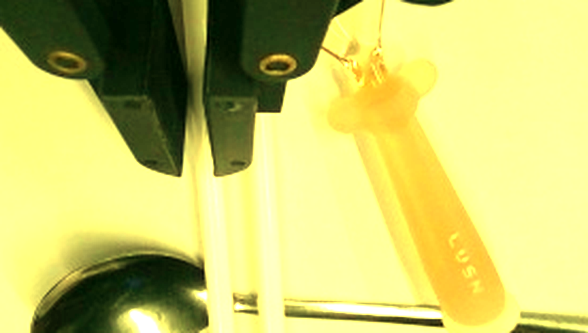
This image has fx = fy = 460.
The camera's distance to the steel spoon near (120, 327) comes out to 0.111 metres.
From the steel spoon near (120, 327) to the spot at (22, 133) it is 0.053 metres.
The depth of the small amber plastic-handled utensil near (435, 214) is 0.119 metres.
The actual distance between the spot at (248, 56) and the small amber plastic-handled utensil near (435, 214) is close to 0.073 metres.
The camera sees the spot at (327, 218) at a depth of 0.130 metres.
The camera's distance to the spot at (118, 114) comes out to 0.072 metres.
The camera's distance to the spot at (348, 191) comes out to 0.128 metres.
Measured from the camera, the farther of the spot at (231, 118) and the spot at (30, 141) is the spot at (30, 141).
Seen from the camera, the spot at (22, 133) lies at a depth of 0.106 metres.
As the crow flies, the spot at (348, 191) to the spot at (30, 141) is 0.082 metres.
